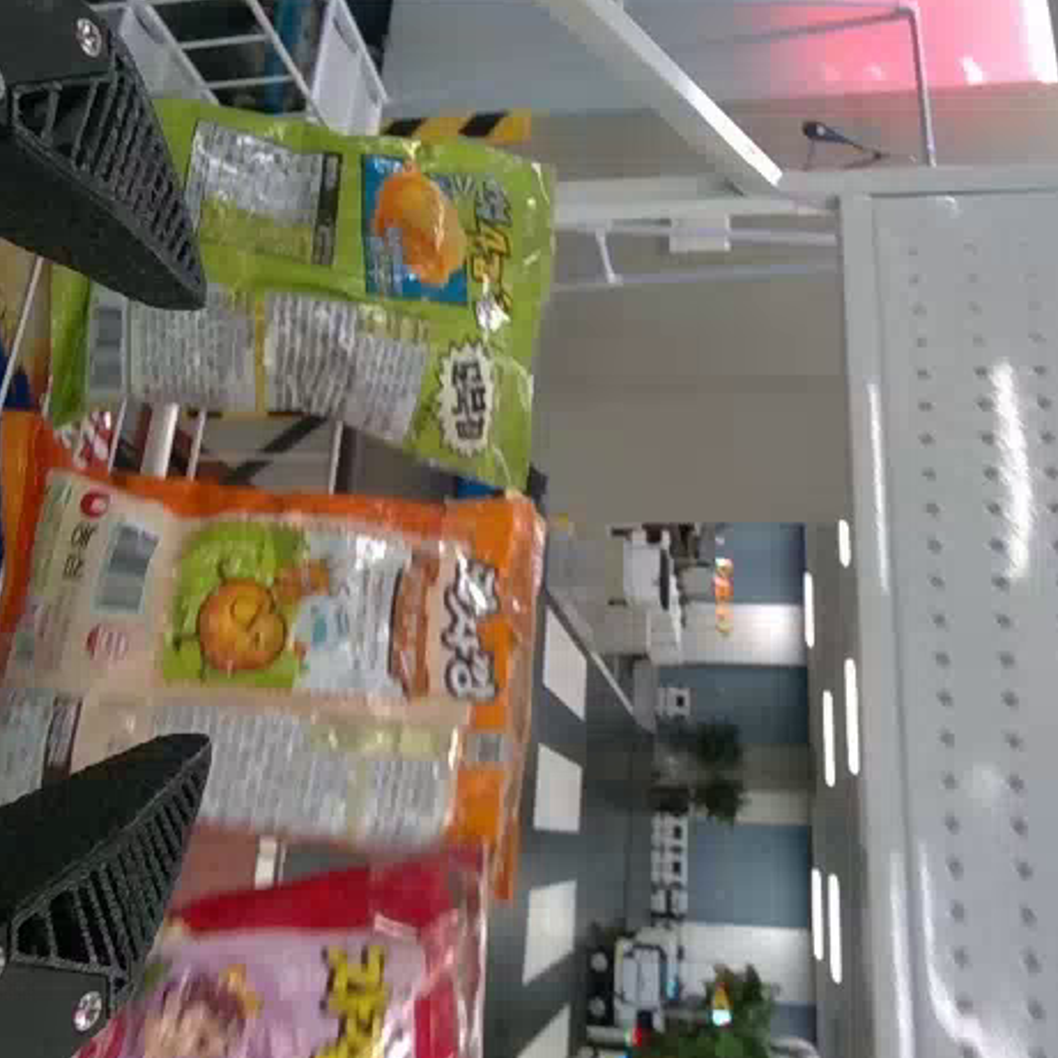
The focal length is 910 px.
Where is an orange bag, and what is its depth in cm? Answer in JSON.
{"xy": [343, 638], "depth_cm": 35.5}
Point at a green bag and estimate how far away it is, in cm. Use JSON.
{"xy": [378, 267], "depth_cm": 40.9}
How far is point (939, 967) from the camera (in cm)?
33.3
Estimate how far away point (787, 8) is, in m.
1.80
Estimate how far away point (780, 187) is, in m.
0.44
